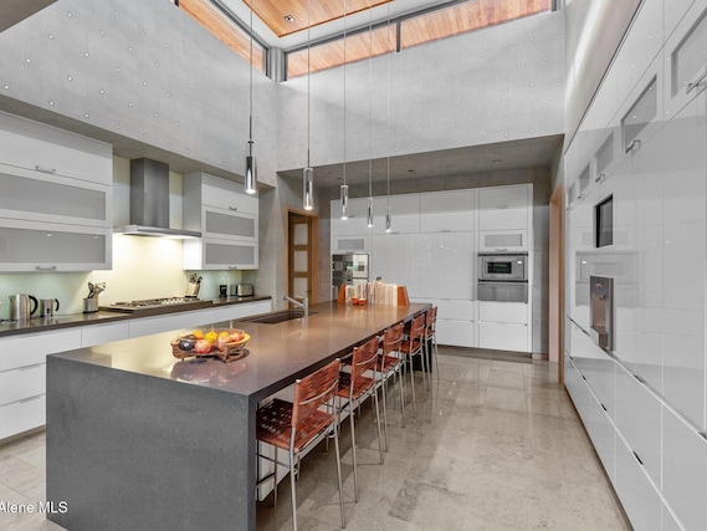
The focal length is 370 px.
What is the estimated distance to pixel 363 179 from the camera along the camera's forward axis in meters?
6.19

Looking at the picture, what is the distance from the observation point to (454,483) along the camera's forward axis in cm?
230

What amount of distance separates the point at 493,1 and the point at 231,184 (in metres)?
3.97

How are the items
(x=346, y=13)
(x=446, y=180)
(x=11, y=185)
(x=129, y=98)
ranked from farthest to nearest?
(x=446, y=180) > (x=346, y=13) > (x=129, y=98) > (x=11, y=185)

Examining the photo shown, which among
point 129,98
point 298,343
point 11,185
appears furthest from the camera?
point 129,98

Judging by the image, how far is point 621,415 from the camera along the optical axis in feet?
6.63

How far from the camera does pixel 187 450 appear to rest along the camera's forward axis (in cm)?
152

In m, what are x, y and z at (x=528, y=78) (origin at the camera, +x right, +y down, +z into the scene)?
(1.93, -2.07, 4.22)

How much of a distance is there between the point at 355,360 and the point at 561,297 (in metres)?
2.90

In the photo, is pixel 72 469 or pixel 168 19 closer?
pixel 72 469

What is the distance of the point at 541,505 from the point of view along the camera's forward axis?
213 cm

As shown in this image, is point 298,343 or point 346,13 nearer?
point 298,343

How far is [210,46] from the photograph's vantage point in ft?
14.4

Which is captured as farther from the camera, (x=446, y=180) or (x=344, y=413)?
(x=446, y=180)

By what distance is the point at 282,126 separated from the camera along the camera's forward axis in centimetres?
557

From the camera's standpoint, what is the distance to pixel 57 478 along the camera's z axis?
1.87 m

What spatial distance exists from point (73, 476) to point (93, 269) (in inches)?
86.9

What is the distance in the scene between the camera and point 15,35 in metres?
2.68

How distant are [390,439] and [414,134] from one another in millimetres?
3547

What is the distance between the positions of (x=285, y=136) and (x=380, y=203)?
1.86m

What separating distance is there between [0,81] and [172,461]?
2992mm

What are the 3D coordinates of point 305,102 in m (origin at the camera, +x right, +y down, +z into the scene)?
(-0.72, -2.37, 5.40)

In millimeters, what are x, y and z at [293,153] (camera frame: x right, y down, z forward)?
(-894, -1658, 5478)
